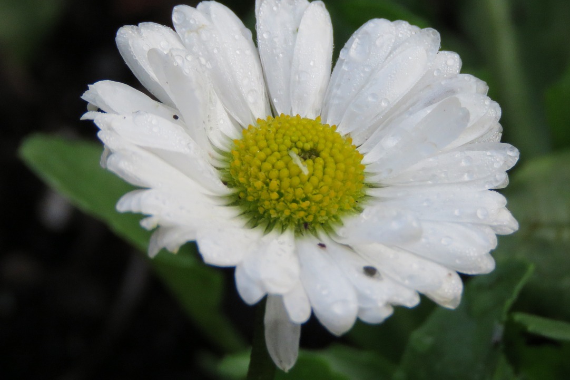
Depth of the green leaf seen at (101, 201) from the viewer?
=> 0.080 m.
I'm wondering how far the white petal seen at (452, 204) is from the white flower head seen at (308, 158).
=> 0.011 m.
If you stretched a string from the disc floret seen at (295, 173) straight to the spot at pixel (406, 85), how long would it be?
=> 0.008 m.
